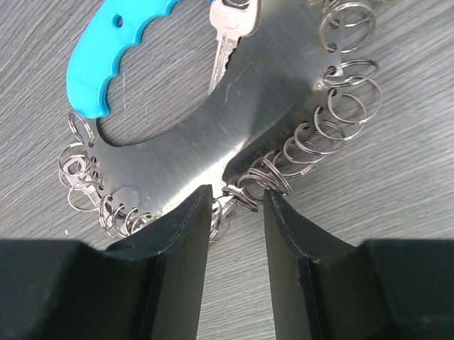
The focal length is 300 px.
Operator: Distance from the end of the fingers to the silver key seen at column 234, row 24, please. In centimetres, please.
Robot: 8.2 cm
Operator: I want to know how far the light-blue grip is from the camera. In centimetres, please.
Robot: 14.7 cm
Operator: Does aligning the hand with the light-blue grip involve moving right? Yes or no?
Robot: no
